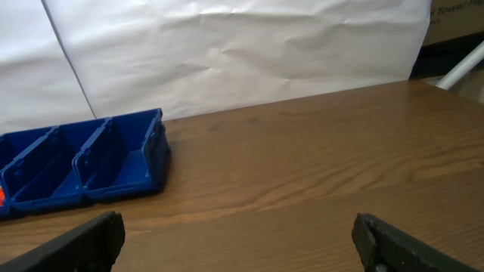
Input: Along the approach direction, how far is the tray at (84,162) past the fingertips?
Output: 0.216 meters
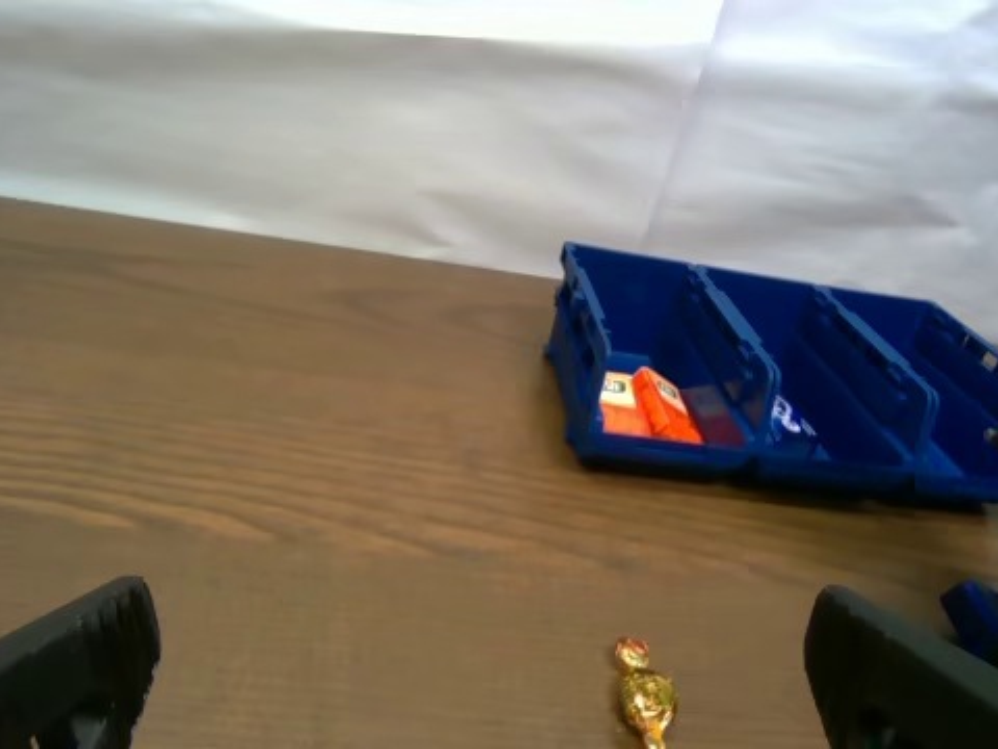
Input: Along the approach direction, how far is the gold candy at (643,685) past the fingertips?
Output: 0.118 meters
